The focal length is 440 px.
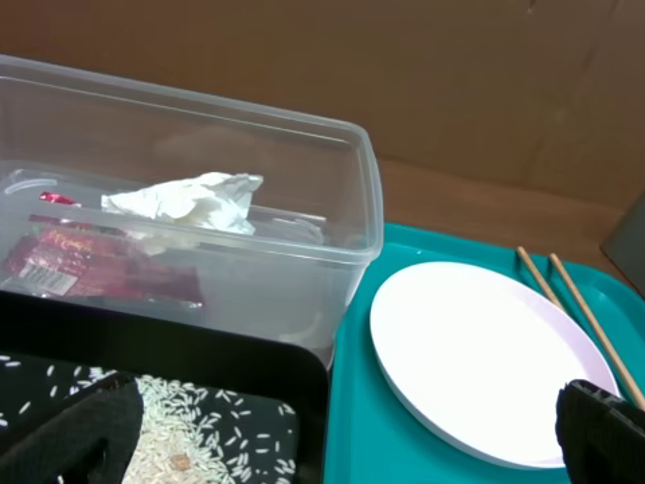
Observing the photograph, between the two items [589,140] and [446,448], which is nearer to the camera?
[446,448]

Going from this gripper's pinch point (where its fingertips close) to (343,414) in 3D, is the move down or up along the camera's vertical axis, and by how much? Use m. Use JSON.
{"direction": "down", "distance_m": 0.073}

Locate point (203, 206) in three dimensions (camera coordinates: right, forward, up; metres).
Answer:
(-0.087, 0.328, 0.026)

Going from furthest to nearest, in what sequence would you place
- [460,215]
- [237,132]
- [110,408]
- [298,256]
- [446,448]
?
[460,215] > [237,132] > [446,448] > [298,256] > [110,408]

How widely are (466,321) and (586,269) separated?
182mm

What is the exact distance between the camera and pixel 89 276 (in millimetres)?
260

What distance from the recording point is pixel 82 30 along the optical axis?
55.6 cm

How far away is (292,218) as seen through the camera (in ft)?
1.401

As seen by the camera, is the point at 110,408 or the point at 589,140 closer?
the point at 110,408

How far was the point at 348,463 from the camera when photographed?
247 millimetres

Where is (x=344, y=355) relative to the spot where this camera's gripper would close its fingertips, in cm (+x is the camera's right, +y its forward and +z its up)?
(1.0, 21.2, -4.6)

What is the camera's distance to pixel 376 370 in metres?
0.304

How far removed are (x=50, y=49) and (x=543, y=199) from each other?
0.691 metres

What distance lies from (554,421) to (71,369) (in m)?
0.311

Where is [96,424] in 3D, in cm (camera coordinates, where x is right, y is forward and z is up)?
(-4.1, 8.2, -3.3)

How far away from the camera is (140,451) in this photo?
0.232 meters

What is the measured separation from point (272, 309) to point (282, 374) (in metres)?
0.040

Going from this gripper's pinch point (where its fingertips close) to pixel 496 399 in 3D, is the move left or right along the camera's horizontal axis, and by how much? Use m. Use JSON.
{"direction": "right", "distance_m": 0.116}

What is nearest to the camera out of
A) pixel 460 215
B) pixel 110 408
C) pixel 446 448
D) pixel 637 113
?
pixel 110 408

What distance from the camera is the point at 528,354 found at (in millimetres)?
335

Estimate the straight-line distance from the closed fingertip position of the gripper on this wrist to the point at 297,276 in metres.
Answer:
0.157

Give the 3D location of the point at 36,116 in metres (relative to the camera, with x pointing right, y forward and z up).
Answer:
(-0.241, 0.384, 0.106)

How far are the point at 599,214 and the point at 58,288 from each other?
658 mm

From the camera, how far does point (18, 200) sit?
0.226m

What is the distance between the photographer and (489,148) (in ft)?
1.964

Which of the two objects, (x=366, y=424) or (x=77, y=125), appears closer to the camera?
(x=366, y=424)

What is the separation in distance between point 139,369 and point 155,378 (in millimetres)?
11
